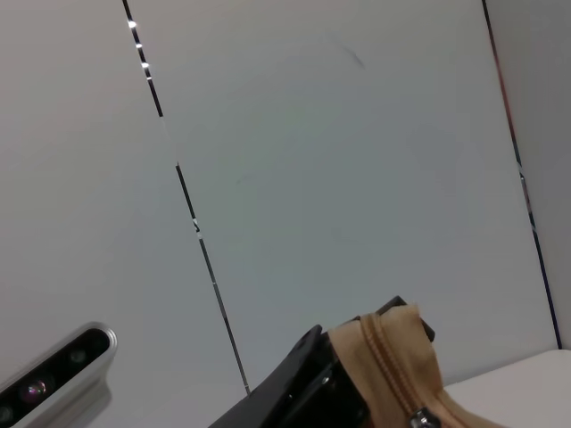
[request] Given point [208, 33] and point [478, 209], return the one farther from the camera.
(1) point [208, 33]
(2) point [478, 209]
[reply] (2) point [478, 209]
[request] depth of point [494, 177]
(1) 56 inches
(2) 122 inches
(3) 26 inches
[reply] (3) 26 inches
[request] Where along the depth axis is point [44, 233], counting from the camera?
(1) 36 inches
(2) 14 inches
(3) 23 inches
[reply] (3) 23 inches
